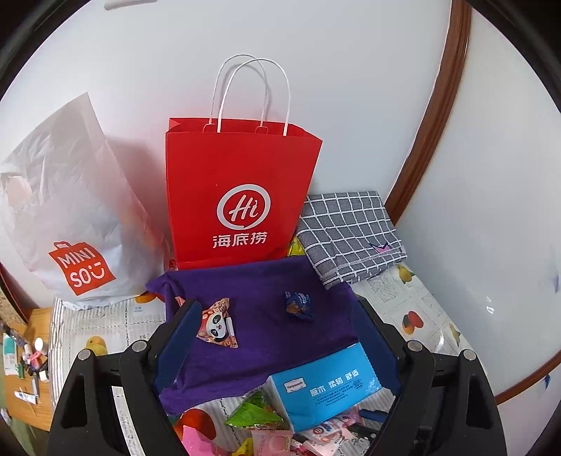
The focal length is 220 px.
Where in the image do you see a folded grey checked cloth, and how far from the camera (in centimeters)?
(347, 231), 51.5 centimeters

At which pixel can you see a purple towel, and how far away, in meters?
(266, 315), 0.359 meters

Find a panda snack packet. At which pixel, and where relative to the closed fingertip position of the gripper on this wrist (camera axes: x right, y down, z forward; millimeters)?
(217, 324), offset (-84, 80, 153)

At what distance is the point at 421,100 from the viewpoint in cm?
42.5

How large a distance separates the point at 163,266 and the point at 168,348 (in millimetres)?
321

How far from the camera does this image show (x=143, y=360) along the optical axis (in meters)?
0.060

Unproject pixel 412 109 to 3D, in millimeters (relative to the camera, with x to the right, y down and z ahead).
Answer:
(392, -386, 443)

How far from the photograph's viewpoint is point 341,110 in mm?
385

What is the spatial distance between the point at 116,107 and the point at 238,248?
12.78 inches

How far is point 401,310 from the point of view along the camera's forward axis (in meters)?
0.429

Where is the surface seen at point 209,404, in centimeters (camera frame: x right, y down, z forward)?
(-9.3, 22.3, 22.7)

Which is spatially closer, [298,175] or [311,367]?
[311,367]

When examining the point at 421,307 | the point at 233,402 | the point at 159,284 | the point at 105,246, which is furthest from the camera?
the point at 421,307

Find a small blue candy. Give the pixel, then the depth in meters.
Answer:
[297,304], 0.375 meters

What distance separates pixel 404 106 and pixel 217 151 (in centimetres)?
53.3

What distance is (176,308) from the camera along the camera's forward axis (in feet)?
0.998

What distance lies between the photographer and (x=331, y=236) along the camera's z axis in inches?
18.82

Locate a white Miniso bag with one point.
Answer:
[77, 224]

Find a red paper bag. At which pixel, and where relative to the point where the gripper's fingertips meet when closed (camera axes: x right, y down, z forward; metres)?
(238, 196), offset (-0.055, -0.102, 0.173)

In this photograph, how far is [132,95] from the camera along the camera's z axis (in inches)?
8.24

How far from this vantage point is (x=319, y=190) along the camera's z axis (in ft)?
1.746

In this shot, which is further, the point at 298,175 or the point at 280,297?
the point at 280,297

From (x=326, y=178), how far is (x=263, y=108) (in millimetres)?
248
